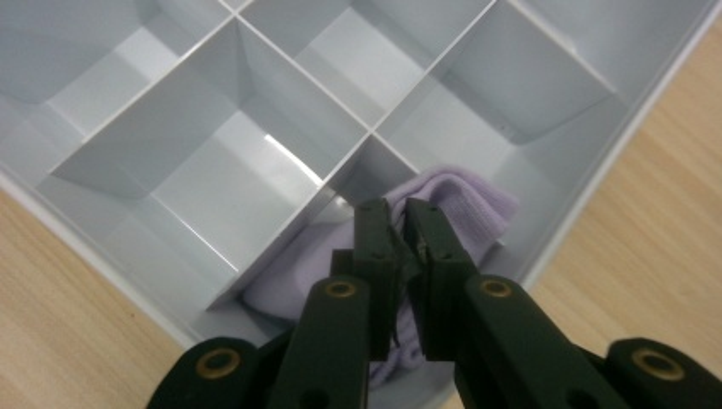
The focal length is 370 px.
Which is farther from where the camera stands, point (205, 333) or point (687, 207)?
point (687, 207)

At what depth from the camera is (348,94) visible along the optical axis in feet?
0.601

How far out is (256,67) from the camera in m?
0.147

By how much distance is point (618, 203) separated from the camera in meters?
0.197

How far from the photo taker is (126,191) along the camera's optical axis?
0.148 metres

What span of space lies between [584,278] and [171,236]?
200mm

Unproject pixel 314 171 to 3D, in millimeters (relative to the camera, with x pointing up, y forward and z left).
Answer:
(15, 174, 22)

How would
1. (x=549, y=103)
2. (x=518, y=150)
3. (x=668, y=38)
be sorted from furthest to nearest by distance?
1. (x=518, y=150)
2. (x=549, y=103)
3. (x=668, y=38)

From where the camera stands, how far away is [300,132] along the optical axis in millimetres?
174

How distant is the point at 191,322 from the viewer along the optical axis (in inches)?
3.66

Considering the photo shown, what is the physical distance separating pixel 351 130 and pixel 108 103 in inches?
4.64

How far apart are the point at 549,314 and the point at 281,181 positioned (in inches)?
5.70

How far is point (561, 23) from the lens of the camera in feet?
0.668

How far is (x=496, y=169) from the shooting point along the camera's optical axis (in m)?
0.187

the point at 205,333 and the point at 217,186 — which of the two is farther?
the point at 217,186

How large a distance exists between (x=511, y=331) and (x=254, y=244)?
5.09 inches

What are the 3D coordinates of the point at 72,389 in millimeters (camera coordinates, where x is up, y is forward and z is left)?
(-74, 147, 115)
